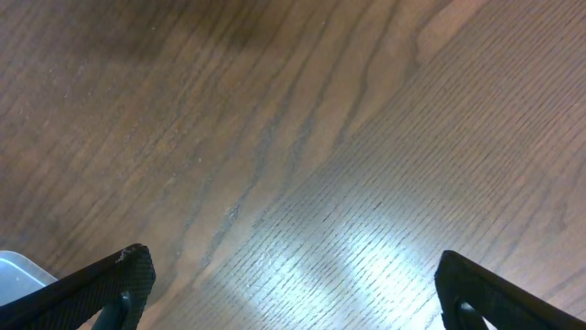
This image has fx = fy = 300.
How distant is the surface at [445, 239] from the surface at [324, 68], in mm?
Estimated: 157 mm.
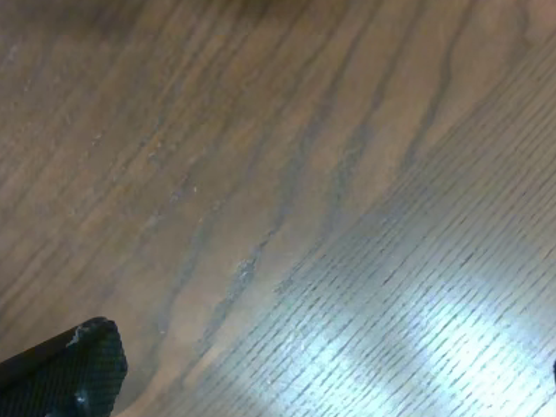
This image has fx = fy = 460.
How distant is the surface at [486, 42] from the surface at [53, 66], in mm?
Estimated: 179 mm.
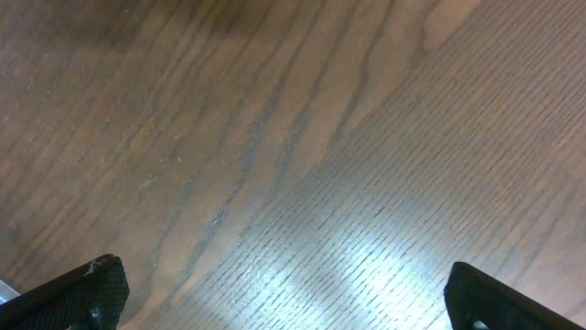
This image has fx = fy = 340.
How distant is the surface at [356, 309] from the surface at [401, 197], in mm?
Estimated: 84 mm.
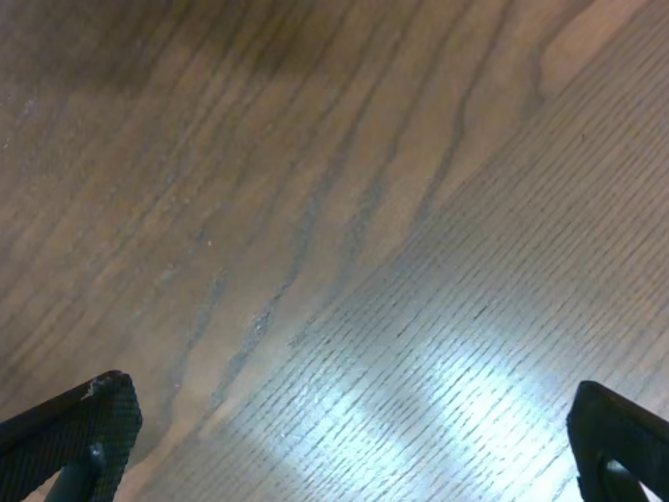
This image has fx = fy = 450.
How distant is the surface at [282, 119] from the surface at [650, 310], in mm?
Estimated: 199 mm.
